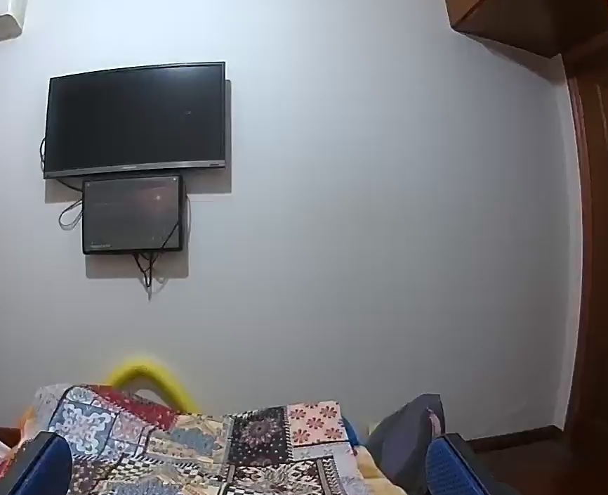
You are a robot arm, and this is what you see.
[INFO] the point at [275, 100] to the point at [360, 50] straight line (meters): 0.5
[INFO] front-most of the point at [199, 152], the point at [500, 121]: point at [199, 152]
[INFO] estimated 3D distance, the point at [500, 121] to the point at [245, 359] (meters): 1.6
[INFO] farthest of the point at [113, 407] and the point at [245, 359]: point at [245, 359]
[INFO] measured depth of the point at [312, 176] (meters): 1.7
